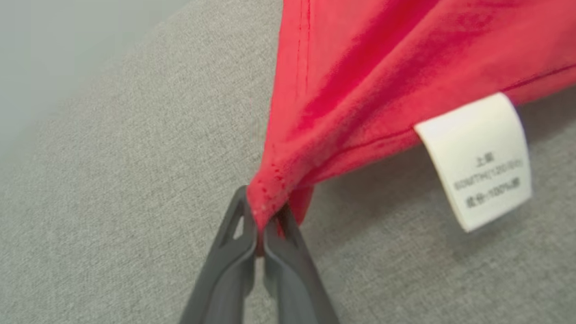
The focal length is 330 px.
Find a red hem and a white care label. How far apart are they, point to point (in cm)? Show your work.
Red hem: pixel (267, 198), depth ≈ 9.7 cm
White care label: pixel (475, 159), depth ≈ 8.8 cm
Gap across the image ≈ 5.6 cm
Depth gap = 9.7 - 8.8 = 0.9 cm
Straight-line distance = √(gap across the image² + depth gap²) = √(5.6² + 0.9²) = 5.7 cm
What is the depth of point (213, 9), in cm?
28.9
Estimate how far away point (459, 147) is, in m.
0.088
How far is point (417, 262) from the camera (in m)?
0.110
